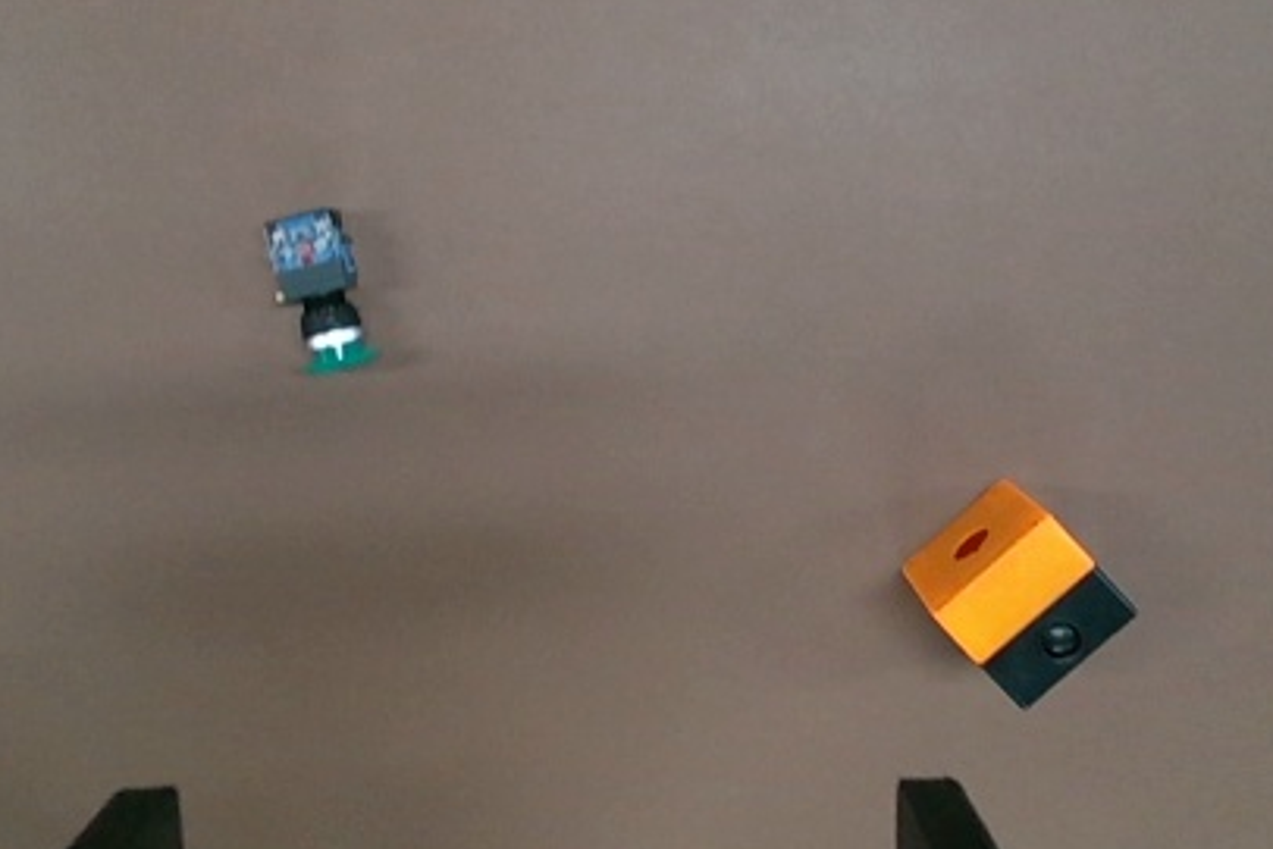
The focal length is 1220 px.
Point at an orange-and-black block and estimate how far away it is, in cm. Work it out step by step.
Location: (1008, 584)
Endpoints: (954, 523), (1079, 663)
Span in pixels = √((1079 − 954)² + (663 − 523)²) = 188 px
True span ≈ 8.9 cm
Distance = focal length × true span / span in pixels = 1220 × 8.9 / 188 = 57.8 cm
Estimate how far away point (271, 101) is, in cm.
60.6
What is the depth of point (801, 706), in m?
0.648
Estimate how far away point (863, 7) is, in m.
0.591
